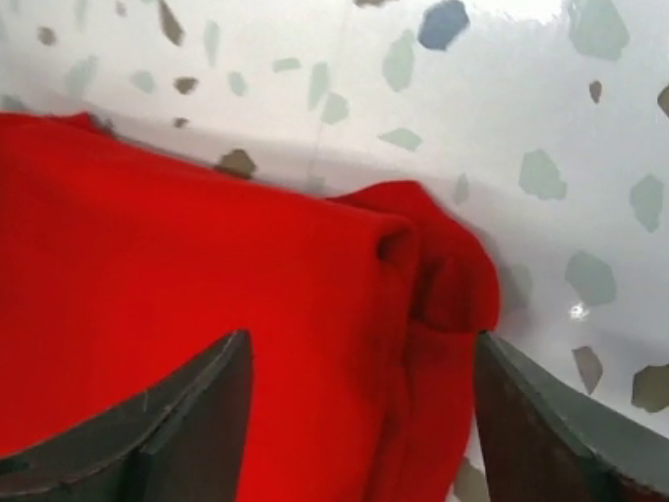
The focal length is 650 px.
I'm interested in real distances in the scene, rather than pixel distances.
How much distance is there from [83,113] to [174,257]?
93mm

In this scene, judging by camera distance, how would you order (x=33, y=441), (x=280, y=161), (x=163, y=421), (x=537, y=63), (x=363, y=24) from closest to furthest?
1. (x=163, y=421)
2. (x=537, y=63)
3. (x=363, y=24)
4. (x=280, y=161)
5. (x=33, y=441)

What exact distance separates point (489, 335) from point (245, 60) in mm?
132

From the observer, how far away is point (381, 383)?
6.99 inches

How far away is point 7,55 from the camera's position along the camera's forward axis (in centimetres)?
29.1

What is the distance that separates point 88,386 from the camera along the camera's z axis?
0.838ft

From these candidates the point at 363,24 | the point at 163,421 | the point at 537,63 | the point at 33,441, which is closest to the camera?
the point at 163,421

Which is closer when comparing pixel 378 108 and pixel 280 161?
pixel 378 108

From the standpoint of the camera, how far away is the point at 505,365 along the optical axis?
4.64 inches

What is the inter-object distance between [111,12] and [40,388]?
0.155 metres

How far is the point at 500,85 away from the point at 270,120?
0.261ft

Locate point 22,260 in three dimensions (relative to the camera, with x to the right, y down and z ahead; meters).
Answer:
(-0.124, 0.004, 0.264)

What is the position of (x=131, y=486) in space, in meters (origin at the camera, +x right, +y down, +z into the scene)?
(-0.023, 0.027, 0.075)

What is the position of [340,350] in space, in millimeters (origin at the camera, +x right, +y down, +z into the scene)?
(2, 27, 179)

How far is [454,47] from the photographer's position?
180 mm

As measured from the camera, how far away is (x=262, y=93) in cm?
21.9

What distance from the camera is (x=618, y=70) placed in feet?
0.519

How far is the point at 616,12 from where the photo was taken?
0.156 metres

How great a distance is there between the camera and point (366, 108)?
0.199 m

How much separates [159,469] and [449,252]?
0.118 metres

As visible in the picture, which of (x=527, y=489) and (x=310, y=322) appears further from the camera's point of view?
(x=310, y=322)

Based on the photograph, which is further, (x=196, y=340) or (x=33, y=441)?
(x=33, y=441)
